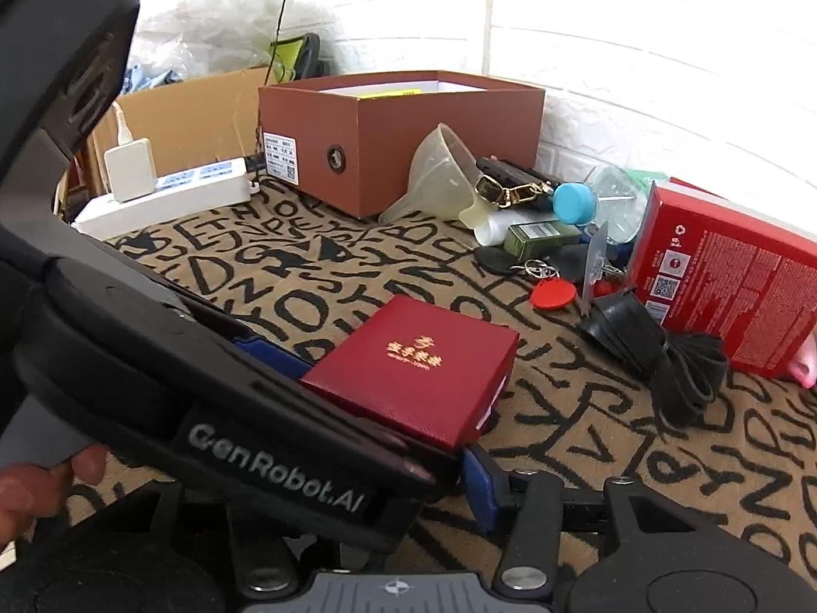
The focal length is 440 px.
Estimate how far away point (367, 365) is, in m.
0.176
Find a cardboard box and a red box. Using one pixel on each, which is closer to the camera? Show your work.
Cardboard box: at (195, 123), depth: about 55.2 cm
Red box: at (428, 371), depth: about 17.4 cm
Compare the depths: 17.4 < 55.2
Closer to the camera: red box
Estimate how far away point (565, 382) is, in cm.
21.7
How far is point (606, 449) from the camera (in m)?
0.181
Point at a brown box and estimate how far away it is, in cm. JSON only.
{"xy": [344, 139], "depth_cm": 32.6}
